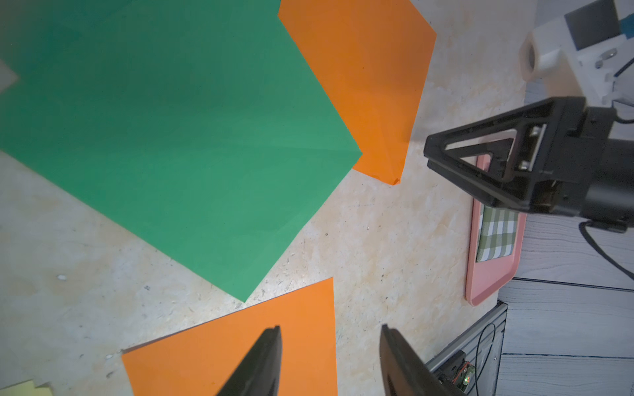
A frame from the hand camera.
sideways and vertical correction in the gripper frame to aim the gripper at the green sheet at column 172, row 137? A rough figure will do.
Left: 0.11 metres, then up: 0.06 metres.
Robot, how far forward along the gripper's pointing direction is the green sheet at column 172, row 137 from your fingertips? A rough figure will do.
Around 0.10 metres.
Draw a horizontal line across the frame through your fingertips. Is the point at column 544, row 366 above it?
No.
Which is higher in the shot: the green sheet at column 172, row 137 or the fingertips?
The green sheet at column 172, row 137.
